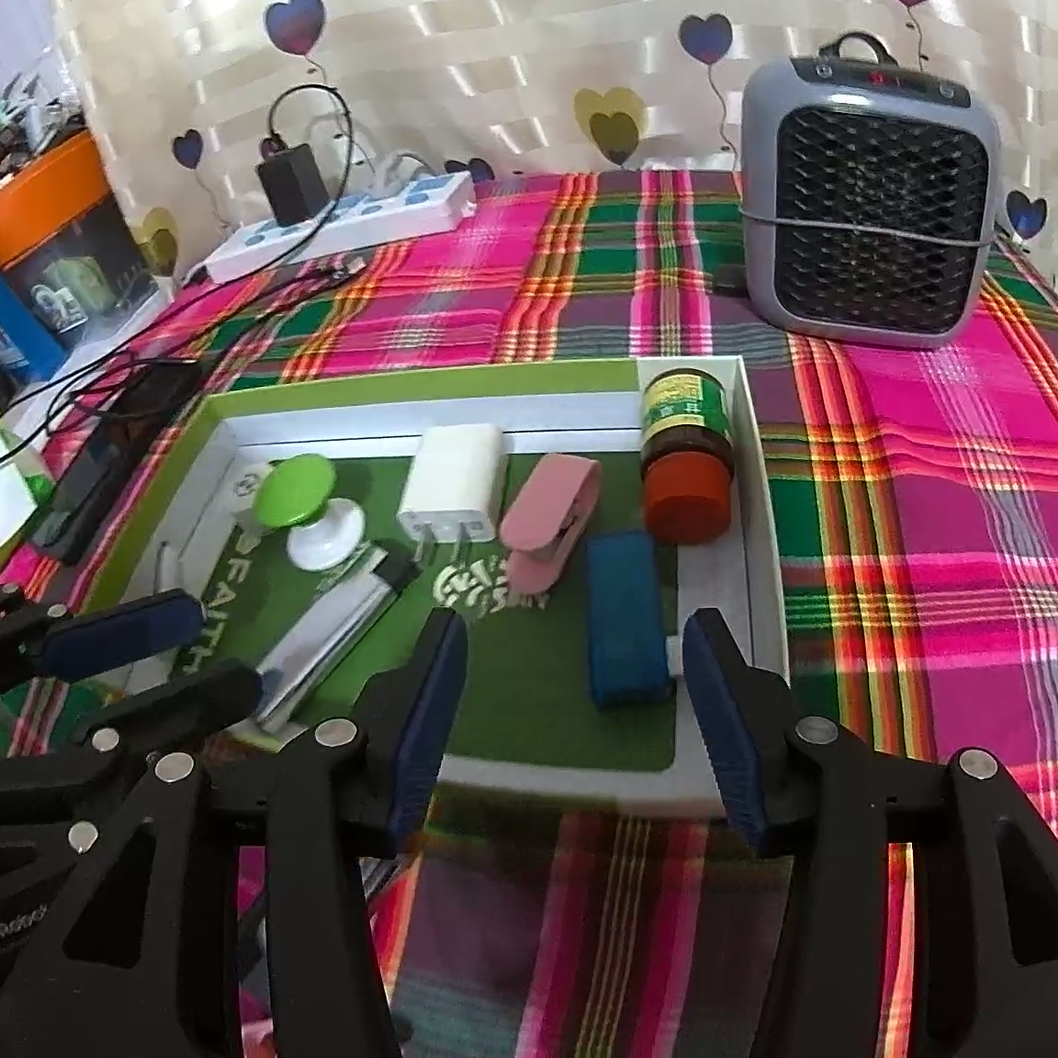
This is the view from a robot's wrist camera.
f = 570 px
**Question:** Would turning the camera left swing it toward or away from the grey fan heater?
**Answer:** away from

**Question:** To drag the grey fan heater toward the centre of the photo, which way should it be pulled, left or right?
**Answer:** left

